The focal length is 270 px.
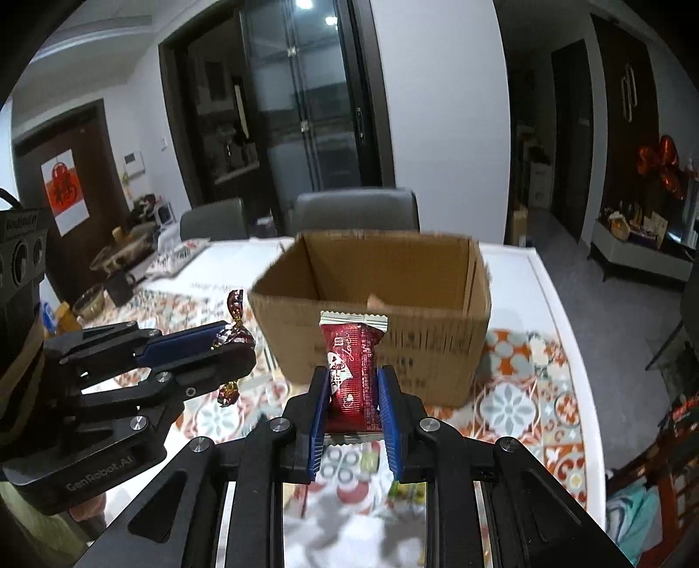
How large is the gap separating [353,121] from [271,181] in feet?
2.280

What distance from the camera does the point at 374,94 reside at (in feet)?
3.338

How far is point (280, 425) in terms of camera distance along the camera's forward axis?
0.073 meters

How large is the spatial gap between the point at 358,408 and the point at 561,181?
3501 mm

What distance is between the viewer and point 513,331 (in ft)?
1.202

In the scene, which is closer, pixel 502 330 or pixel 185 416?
pixel 185 416

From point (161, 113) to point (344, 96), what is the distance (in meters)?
1.458

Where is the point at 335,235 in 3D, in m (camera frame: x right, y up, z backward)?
(-0.024, 0.087, -0.351)

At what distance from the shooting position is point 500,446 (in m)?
0.061

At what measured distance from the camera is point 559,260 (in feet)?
5.742

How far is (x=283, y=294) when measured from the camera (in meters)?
0.329

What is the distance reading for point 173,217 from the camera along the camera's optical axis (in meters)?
1.876

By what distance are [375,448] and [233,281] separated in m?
0.515

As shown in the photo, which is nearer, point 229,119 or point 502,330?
point 502,330

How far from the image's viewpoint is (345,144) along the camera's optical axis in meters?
1.328

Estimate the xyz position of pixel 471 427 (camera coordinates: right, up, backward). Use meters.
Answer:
(0.135, -0.145, -0.263)

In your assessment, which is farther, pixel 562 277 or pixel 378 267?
pixel 562 277
